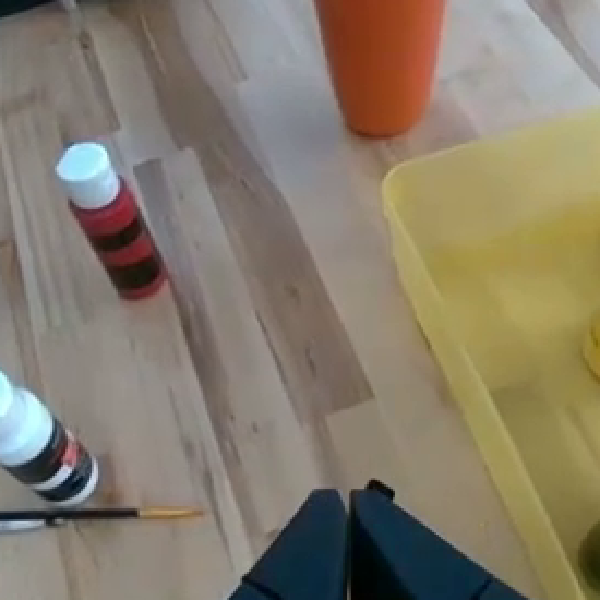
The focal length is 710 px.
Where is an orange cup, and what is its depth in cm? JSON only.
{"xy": [382, 33], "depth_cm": 38.9}
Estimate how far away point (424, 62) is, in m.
0.420
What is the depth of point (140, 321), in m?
0.427
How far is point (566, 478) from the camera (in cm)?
34.9
